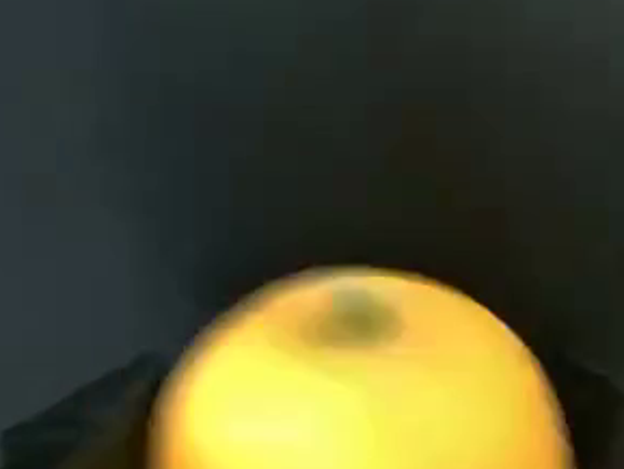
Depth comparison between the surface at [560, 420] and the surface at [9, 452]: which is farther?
surface at [560, 420]
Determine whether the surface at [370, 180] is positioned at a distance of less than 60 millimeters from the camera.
no
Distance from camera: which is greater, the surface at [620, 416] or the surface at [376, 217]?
surface at [376, 217]
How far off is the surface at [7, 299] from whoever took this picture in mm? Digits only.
126
